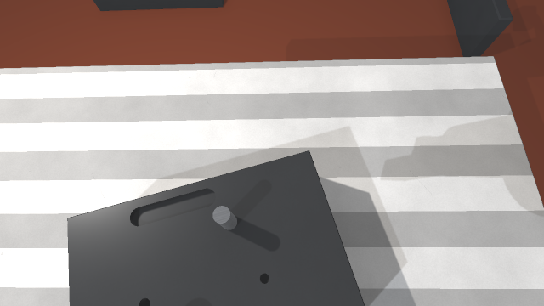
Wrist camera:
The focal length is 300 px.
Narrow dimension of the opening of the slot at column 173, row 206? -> 1 cm.
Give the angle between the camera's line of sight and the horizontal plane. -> 68 degrees.
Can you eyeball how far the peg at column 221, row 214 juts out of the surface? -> 2 cm.
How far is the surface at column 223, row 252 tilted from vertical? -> 90 degrees.
